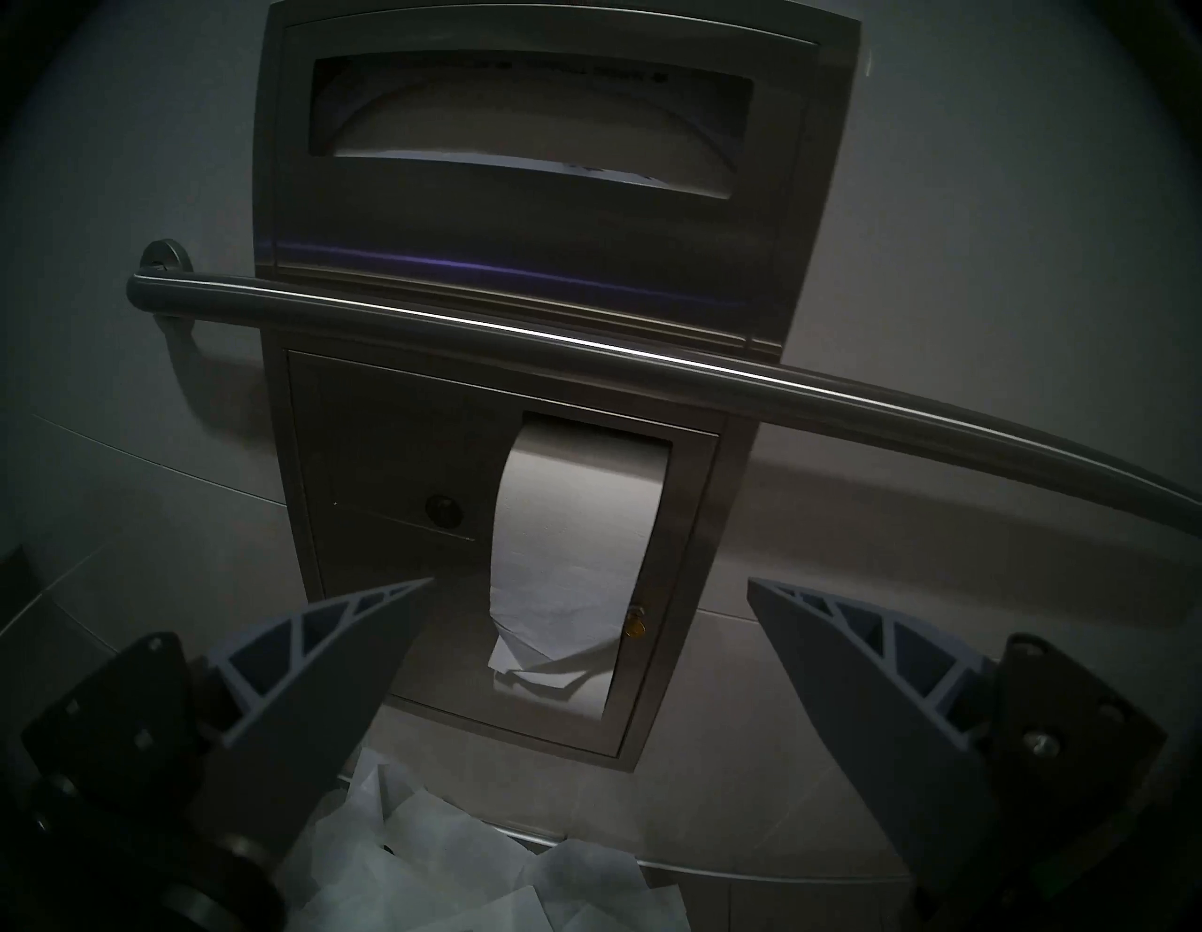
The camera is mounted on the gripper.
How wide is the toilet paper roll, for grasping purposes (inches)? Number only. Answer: 4.6
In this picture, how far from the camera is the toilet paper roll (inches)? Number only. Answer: 13.9
